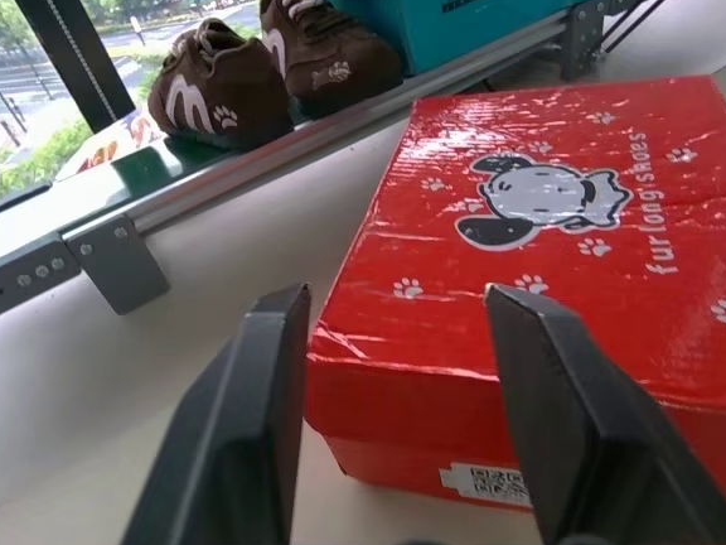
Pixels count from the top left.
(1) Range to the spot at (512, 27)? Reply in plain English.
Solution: Along the camera's viewing axis, the spot at (512, 27) is 15.5 in out.
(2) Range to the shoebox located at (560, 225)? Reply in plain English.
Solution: Along the camera's viewing axis, the shoebox located at (560, 225) is 7.2 in out.
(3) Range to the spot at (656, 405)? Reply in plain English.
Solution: Along the camera's viewing axis, the spot at (656, 405) is 2.7 in out.
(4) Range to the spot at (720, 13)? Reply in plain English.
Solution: Along the camera's viewing axis, the spot at (720, 13) is 19.0 in out.
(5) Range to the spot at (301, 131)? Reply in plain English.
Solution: Along the camera's viewing axis, the spot at (301, 131) is 13.6 in out.
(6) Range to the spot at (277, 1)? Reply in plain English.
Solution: Along the camera's viewing axis, the spot at (277, 1) is 14.4 in out.
